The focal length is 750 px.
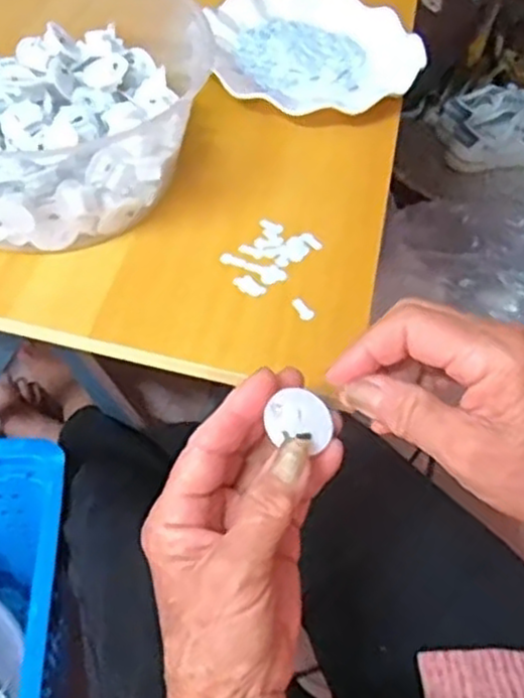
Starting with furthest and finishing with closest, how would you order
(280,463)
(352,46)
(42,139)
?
1. (352,46)
2. (42,139)
3. (280,463)

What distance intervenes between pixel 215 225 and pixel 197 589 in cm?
26.2

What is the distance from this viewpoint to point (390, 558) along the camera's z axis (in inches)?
20.67

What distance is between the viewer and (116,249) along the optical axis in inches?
18.84

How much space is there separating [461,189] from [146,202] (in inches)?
37.88

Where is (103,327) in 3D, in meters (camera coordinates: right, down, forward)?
(-0.095, -0.013, 0.440)

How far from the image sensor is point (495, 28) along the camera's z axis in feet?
4.94

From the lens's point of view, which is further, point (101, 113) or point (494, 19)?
point (494, 19)

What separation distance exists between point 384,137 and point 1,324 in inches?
12.30

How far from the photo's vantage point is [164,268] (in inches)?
18.71

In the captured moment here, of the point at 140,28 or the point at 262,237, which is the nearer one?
the point at 262,237

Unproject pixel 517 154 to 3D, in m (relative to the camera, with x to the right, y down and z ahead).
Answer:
(0.449, -0.344, 1.321)

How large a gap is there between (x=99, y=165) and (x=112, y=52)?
0.11 meters

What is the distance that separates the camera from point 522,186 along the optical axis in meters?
1.31

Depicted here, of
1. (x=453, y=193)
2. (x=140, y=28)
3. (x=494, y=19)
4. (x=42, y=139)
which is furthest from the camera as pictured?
(x=494, y=19)

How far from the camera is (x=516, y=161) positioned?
131.8 centimetres

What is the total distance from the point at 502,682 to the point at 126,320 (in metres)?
0.30

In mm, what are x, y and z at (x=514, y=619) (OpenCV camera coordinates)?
(162, 174, 508)

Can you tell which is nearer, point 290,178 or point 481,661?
point 481,661

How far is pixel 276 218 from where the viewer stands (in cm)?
51.5

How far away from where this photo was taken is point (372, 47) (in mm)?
634

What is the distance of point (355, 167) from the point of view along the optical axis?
21.44 inches

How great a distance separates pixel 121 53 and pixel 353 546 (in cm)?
38.6
